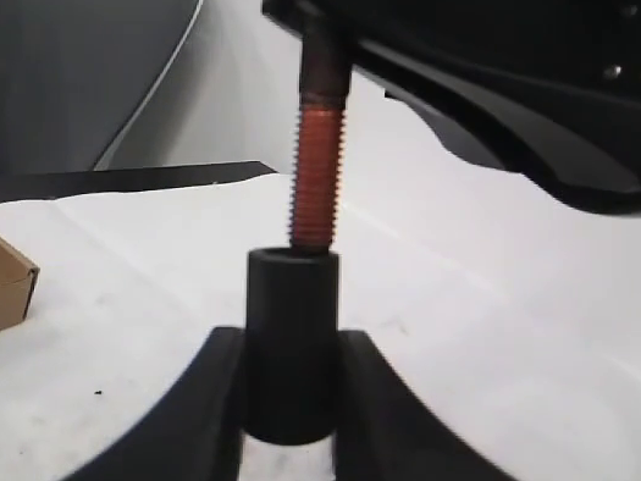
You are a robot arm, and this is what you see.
The camera is separated from the copper bolt at 324,83 by 10.7 centimetres.
The estimate for the length of the copper bolt at 324,83 is 4.1 centimetres.
